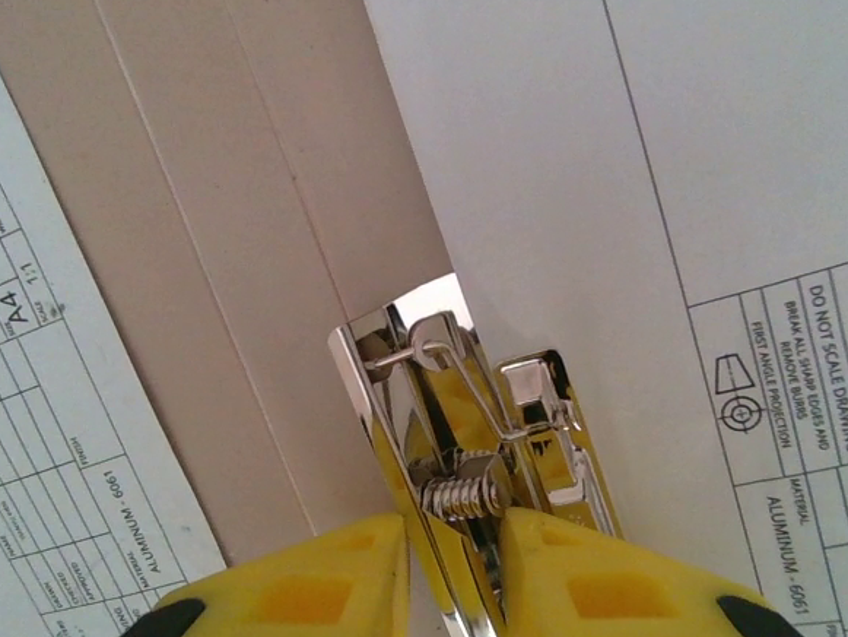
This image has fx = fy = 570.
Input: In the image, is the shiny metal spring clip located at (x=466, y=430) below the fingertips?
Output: no
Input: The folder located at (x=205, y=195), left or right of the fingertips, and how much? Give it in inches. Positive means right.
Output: -1.6
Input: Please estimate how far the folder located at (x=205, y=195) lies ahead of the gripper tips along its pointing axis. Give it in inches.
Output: 0.8
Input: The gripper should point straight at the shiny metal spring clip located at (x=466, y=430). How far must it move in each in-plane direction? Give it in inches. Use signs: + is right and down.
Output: (0.0, -0.7)
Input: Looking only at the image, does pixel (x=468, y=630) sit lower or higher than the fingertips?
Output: lower
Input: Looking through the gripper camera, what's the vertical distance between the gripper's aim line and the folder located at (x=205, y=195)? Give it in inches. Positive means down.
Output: -2.0
